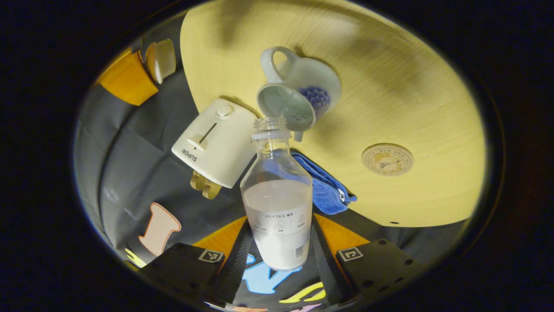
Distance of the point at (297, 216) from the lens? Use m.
0.098m
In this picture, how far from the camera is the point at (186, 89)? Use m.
0.388m
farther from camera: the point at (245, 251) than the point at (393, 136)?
No
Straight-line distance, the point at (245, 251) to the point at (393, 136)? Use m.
0.254m
